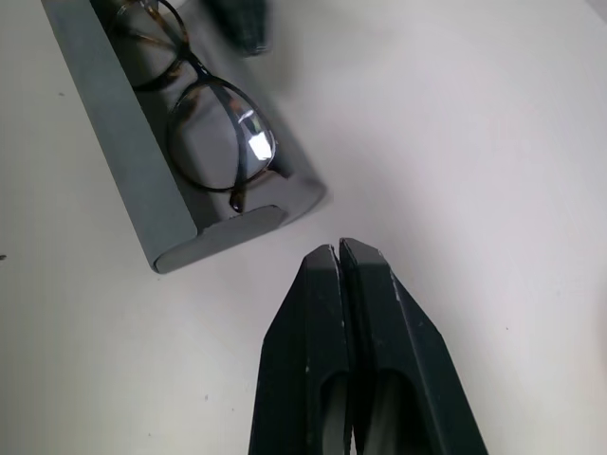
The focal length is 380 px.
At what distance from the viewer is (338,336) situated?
0.205ft

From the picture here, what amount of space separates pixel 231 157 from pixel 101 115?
59 mm

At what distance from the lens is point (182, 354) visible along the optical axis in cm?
14.3

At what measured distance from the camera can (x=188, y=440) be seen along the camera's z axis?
0.435ft

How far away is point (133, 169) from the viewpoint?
149 mm

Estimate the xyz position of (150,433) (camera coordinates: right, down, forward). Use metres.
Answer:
(-0.053, 0.073, 0.131)

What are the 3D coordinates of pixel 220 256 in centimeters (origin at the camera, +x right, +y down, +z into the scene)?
(-3.4, 1.2, 16.3)

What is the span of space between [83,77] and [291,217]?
0.110m

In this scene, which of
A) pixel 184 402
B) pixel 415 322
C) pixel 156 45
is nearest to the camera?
pixel 415 322

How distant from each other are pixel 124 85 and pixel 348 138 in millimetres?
116

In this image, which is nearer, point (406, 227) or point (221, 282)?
point (221, 282)

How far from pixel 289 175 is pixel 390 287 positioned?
12.2 cm

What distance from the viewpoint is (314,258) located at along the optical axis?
82 millimetres

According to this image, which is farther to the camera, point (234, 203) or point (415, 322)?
point (234, 203)

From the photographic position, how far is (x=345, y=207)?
0.632ft

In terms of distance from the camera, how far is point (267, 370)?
2.39 inches

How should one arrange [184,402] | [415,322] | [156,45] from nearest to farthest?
[415,322] < [184,402] < [156,45]

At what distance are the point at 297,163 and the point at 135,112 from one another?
0.080 meters

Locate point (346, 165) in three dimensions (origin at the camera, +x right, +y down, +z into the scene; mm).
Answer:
(26, -34, 203)

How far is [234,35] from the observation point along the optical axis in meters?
0.141

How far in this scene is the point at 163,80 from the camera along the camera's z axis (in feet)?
0.616

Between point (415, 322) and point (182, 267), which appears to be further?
point (182, 267)

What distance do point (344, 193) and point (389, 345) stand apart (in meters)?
0.140
